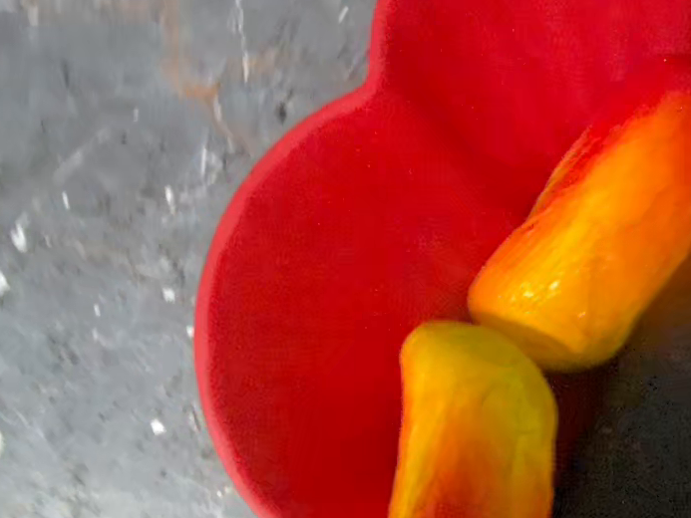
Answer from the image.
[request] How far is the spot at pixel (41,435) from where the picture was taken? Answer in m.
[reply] About 0.206 meters.
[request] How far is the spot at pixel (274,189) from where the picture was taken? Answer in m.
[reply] About 0.144 meters.
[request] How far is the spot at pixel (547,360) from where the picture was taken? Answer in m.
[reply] About 0.150 meters.
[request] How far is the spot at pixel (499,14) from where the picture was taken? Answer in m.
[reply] About 0.154 meters.
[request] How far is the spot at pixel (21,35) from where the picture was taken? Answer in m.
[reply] About 0.220 meters.
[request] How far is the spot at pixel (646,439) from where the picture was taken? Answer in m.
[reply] About 0.131 meters.
